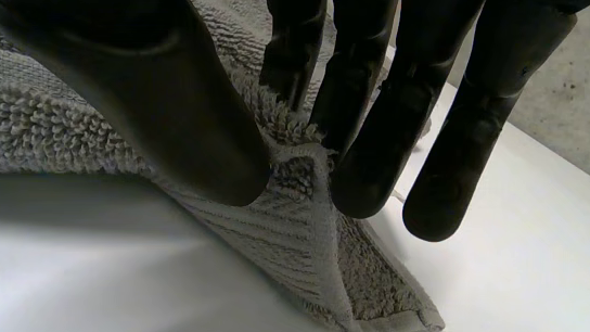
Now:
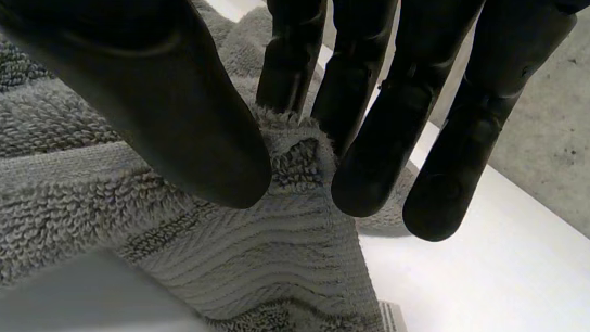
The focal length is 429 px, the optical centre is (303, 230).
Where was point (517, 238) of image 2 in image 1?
[521, 169]
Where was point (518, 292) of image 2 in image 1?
[527, 214]
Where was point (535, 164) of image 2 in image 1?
[533, 102]
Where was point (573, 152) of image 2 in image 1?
[572, 86]
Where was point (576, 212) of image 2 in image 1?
[576, 149]
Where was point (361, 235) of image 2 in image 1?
hidden
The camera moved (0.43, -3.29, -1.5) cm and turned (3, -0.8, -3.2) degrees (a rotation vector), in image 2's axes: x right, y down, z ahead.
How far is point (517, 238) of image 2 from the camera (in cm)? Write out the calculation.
In image 1: (521, 169)
Lens distortion: small
Without the rotation = (521, 169) rotated by (-3, 0.8, 3.2) degrees = (530, 204)
Disparity in y = 204 - 238 = -34 px
Pixels from centre = 204 - 230 = -26 px
Depth = (focal length * move down - pixels from centre * move ahead) / disparity = (429 * (-3.29) - (-26) * (-1.5)) / (-34) = (-1411.41 - 39) / (-34) = -1450.41 / (-34) = 42.7 cm
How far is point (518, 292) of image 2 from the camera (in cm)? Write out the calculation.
In image 1: (527, 214)
Lens distortion: small
Without the rotation = (527, 214) rotated by (-3, 0.8, 3.2) degrees = (535, 249)
Disparity in y = 249 - 292 = -43 px
Pixels from centre = 249 - 230 = 19 px
Depth = (focal length * move down - pixels from centre * move ahead) / disparity = (429 * (-3.29) - 19 * (-1.5)) / (-43) = (-1411.41 - (-28.5)) / (-43) = -1382.91 / (-43) = 32.2 cm
